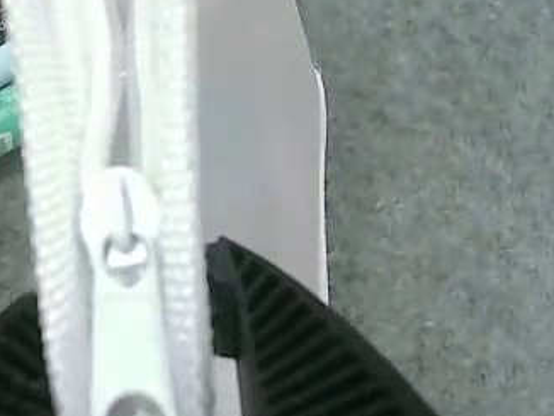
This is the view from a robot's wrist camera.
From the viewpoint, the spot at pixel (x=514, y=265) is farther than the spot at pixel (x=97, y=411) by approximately 23.2 centimeters.
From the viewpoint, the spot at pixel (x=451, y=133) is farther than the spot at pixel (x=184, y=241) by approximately 21.9 centimeters.
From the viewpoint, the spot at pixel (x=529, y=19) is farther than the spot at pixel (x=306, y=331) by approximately 23.7 centimeters.
